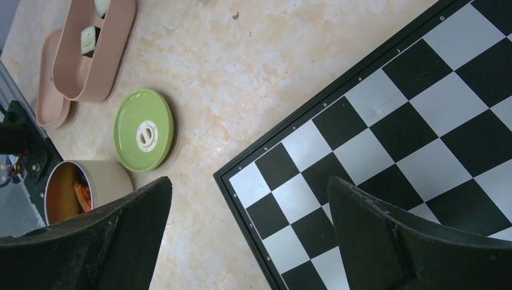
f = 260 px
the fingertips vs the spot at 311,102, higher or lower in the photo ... Lower
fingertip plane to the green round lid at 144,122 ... 17.8 centimeters
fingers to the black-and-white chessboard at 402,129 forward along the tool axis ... 6.3 centimeters
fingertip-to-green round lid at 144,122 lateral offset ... Left 15.0 centimeters
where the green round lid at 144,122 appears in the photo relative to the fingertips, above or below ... Above
